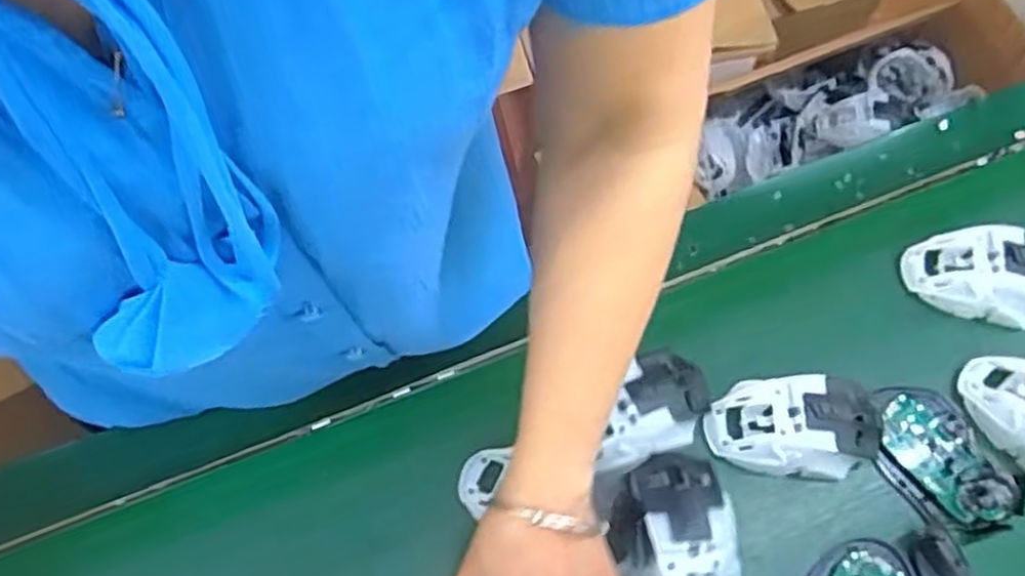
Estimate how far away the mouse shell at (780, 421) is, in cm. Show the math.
Endpoints: (702, 427), (880, 427)
Actual size ≈ 12.1 cm
Size in the image = 880 − 702 = 178 px
Focal length ≈ 780 px
Depth = focal length × actual size ÷ size in the image = 780 × 12.1 ÷ 178 = 53.0 cm
